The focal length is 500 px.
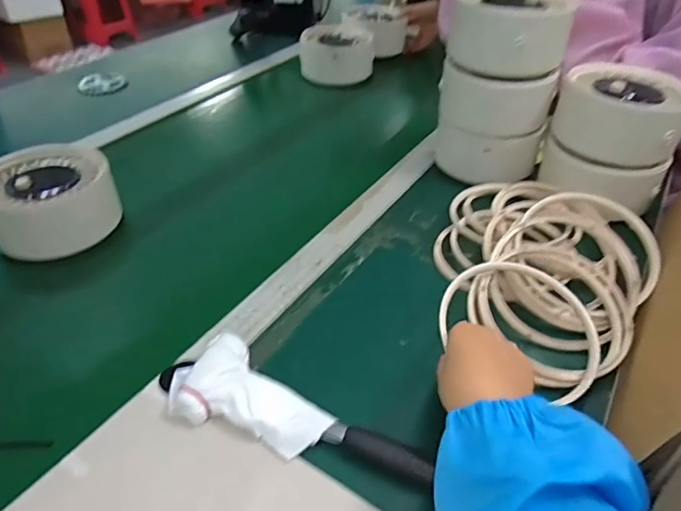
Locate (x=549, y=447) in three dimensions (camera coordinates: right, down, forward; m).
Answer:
(0.117, 0.107, 0.280)

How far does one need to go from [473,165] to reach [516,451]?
466 millimetres

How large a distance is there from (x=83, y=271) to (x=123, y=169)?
0.14m

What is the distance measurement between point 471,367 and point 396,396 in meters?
0.11

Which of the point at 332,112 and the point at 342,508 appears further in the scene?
the point at 332,112

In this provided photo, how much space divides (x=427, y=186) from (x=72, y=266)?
0.47 meters

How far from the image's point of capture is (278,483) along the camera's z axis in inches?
14.51

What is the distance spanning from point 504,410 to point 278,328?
24.5 centimetres

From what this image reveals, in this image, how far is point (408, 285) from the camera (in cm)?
53.3

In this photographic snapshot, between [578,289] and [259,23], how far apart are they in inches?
38.17

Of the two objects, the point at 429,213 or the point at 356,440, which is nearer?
the point at 356,440

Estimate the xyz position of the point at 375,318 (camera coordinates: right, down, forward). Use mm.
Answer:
(34, 63, 496)

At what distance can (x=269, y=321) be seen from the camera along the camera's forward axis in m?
0.49

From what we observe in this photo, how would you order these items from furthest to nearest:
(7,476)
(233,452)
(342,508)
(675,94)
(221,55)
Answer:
(221,55), (675,94), (7,476), (233,452), (342,508)

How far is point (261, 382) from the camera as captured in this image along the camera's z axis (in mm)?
397

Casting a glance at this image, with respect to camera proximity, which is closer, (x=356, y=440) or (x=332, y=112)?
(x=356, y=440)

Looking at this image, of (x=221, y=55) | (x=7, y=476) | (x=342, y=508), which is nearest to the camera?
(x=342, y=508)

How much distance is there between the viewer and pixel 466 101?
64.4 centimetres

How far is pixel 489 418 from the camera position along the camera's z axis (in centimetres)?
29.8

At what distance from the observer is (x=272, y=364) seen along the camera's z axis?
0.45 m

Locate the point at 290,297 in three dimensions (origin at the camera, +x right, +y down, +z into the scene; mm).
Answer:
(-52, 43, 520)

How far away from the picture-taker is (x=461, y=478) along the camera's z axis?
0.939 ft

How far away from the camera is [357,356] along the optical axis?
1.525 ft
